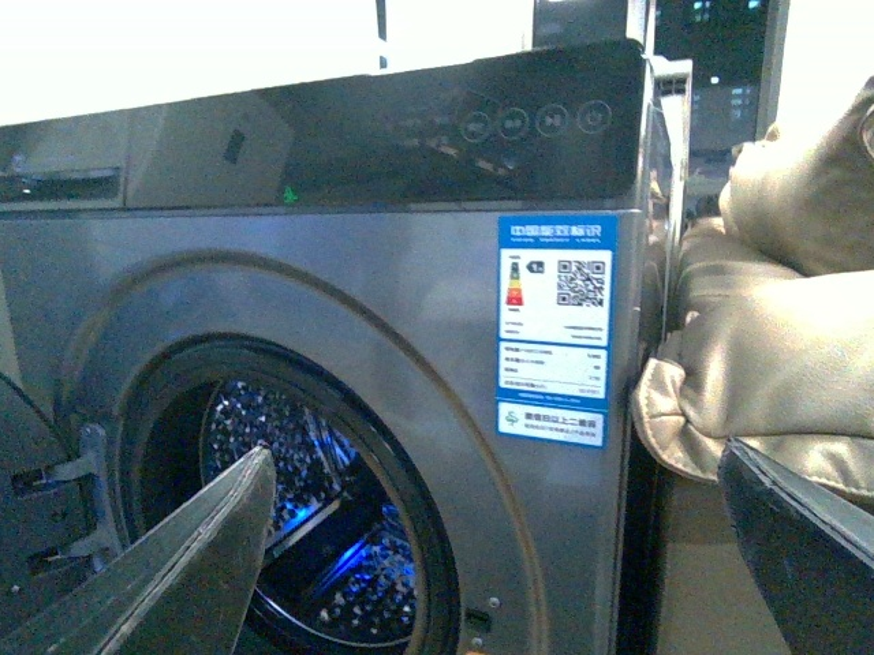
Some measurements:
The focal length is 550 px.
side-to-side offset of the washing machine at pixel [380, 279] from fingertips
Options: 0.044 metres to the right | 0.044 metres to the left
-> 0.044 metres to the left
Along the tool's pointing axis, how far past the tip is the washing machine?
Options: 0.230 metres | 0.473 metres
-> 0.230 metres
